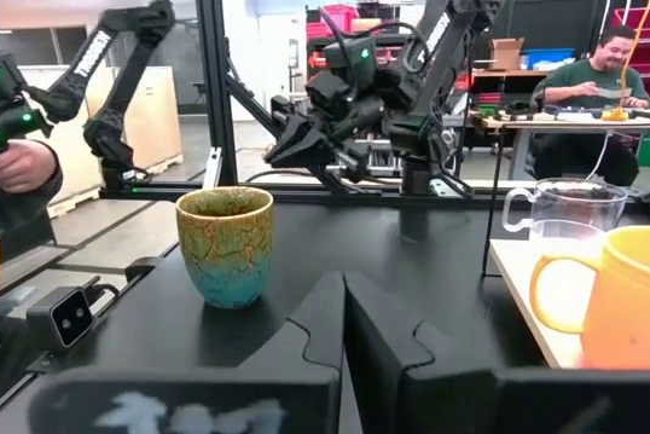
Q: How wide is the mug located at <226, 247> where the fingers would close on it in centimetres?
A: 9.0 centimetres
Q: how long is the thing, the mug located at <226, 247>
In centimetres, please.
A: 13.5 centimetres
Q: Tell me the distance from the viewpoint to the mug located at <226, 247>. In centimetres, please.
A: 37.0 centimetres
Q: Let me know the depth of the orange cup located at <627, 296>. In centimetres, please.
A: 22.1 centimetres
